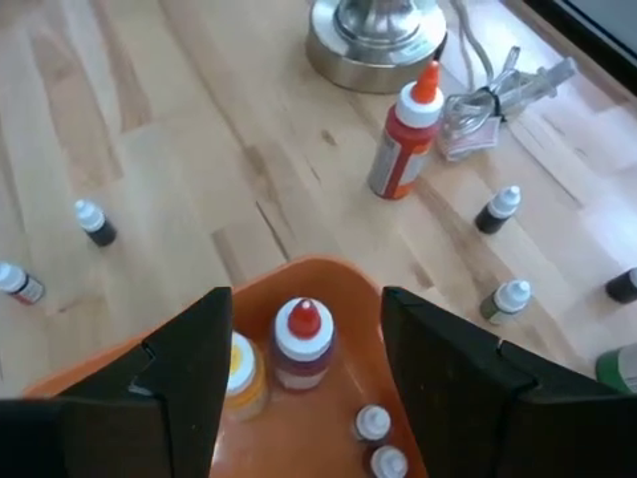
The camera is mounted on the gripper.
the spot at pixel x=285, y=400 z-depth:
275 mm
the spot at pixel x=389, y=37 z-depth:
383 mm
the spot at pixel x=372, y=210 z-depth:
348 mm
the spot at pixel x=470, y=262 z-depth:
333 mm
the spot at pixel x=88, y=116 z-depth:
374 mm
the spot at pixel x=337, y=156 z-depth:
371 mm
